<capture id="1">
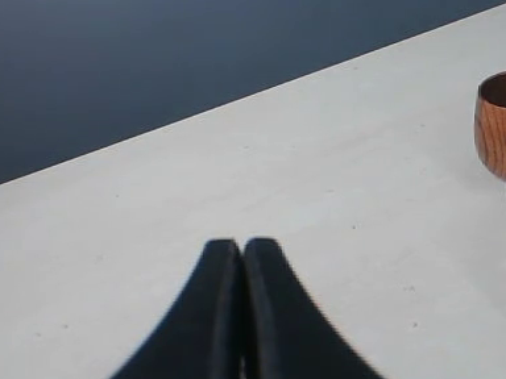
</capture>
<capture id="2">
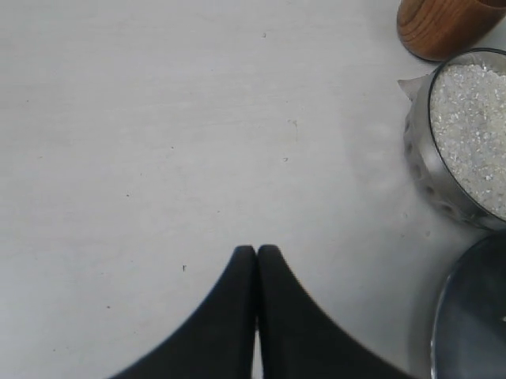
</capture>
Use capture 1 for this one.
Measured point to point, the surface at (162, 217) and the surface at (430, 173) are 25.4 centimeters apart.
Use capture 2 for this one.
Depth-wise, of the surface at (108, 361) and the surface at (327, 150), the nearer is the surface at (108, 361).
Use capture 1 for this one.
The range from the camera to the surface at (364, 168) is 62.7 centimeters.
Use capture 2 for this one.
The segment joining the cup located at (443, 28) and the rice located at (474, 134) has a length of 10.2 centimeters.
